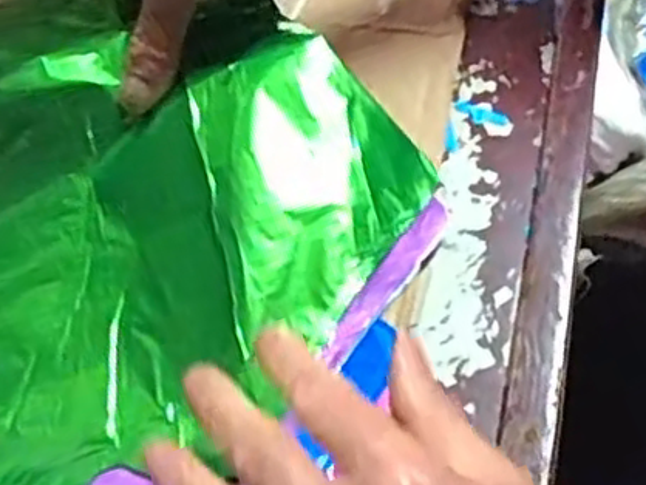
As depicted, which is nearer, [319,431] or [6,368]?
[319,431]

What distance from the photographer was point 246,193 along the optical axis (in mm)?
399

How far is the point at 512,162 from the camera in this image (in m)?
0.428

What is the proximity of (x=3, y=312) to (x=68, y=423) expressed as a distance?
0.062 m

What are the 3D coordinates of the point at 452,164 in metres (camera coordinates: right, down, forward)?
(0.060, -0.036, 0.433)

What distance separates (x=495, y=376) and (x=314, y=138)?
0.421ft

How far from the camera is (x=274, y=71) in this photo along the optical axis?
1.385ft

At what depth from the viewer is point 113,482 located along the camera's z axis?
1.211 ft

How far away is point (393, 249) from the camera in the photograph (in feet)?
1.320

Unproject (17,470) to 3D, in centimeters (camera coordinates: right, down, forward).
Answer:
(-11.2, 8.3, 37.5)

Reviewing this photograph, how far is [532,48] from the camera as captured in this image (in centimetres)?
46.1

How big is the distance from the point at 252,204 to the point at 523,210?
11.8 centimetres

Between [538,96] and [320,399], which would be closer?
[320,399]

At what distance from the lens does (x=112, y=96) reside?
430 millimetres

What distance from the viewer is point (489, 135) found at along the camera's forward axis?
44.0cm

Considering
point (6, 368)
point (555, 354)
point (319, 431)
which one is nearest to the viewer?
point (319, 431)

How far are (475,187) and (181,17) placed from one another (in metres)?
0.149

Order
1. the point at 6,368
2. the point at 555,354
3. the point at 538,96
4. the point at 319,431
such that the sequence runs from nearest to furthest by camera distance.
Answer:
the point at 319,431, the point at 555,354, the point at 6,368, the point at 538,96

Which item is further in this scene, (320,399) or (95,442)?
(95,442)

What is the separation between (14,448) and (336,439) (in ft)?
0.489

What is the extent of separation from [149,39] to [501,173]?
0.547 ft

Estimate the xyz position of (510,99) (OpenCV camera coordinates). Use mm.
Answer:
(91, -69, 448)

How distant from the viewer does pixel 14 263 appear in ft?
1.379
